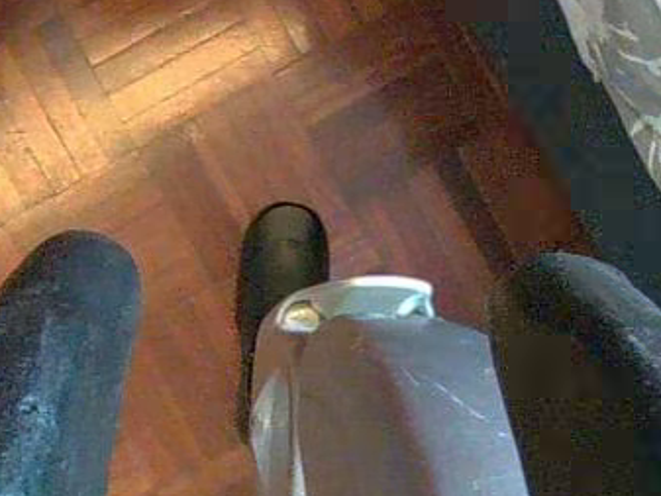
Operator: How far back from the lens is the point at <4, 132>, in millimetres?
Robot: about 604 mm
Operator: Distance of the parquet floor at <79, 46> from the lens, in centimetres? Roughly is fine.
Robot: about 61 cm
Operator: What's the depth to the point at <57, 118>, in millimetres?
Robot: about 608 mm
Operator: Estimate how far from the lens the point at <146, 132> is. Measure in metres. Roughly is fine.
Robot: about 0.62 m
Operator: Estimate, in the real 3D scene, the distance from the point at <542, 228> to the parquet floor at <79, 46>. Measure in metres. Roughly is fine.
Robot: about 0.40 m
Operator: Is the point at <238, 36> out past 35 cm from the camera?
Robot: yep
